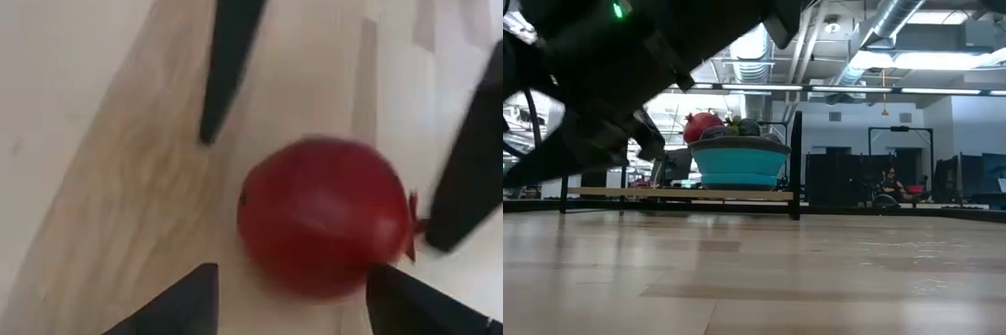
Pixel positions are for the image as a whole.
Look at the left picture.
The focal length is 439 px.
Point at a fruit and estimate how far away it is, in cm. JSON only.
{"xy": [324, 216], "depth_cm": 10.9}
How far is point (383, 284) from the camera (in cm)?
9.5
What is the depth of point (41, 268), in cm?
11.6
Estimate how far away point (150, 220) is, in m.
0.133
